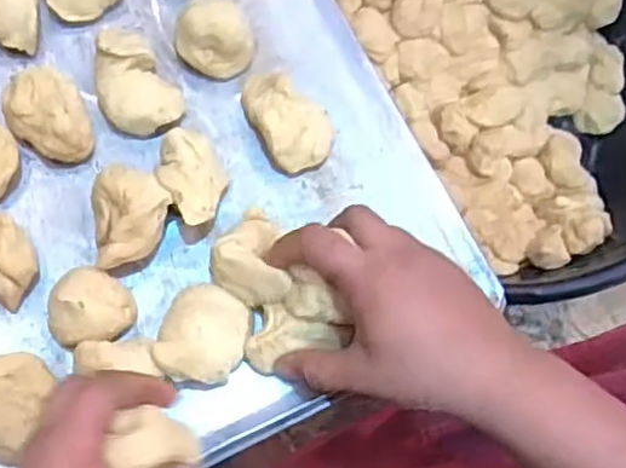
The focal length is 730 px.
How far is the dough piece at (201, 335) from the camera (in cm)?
42.4
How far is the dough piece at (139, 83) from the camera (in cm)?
45.5
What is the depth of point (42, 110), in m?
0.434
